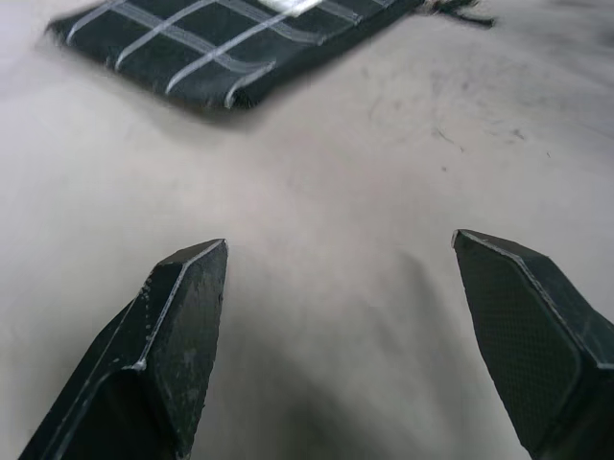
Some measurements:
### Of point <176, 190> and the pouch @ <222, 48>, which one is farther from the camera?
the pouch @ <222, 48>

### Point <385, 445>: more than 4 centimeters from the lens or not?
yep

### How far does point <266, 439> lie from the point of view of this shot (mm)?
approx. 81 millimeters

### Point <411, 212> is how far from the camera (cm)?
approx. 12.8 centimeters

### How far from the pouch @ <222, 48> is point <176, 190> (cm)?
approx. 8.2 centimeters

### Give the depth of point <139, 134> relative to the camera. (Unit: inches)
approx. 5.7 inches

